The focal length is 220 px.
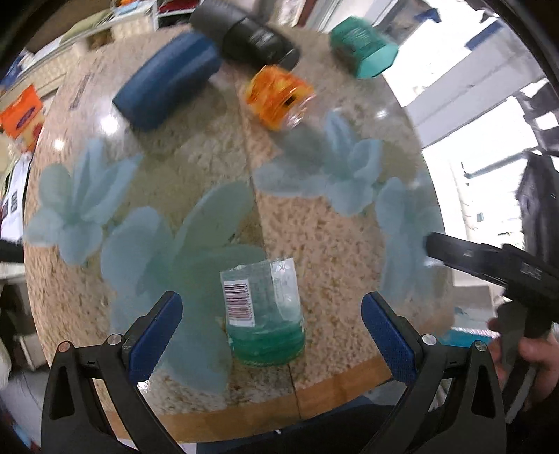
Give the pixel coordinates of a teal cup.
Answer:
(363, 47)

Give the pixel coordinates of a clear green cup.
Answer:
[264,310]

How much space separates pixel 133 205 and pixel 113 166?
5.7 cm

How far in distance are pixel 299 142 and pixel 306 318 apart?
0.195m

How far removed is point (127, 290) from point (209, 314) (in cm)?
8.5

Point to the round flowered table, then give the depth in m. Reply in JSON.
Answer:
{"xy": [332, 244], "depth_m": 0.223}

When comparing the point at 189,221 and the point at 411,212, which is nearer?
the point at 189,221

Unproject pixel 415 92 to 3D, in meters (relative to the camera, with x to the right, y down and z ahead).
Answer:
(1.569, -1.559, 1.616)

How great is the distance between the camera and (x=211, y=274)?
189mm

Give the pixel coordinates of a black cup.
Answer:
(244, 33)

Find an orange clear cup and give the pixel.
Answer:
[277,95]

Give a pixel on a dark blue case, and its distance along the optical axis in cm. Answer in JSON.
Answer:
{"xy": [167, 81], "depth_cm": 15.5}

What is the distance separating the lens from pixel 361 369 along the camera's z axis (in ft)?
0.692

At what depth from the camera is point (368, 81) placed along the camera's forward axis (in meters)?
0.297

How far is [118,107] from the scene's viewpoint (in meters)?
0.148

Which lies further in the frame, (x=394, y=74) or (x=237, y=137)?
(x=394, y=74)

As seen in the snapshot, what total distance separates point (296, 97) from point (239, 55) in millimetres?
126

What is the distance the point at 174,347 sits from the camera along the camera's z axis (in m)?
0.168

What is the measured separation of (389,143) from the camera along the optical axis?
0.907 feet

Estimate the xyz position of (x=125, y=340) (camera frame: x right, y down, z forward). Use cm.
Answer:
(-5.9, 4.3, 6.1)

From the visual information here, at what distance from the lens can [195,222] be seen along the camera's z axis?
19.2 cm

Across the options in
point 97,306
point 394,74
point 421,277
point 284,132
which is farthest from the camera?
point 394,74

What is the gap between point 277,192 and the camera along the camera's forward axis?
21.7 cm
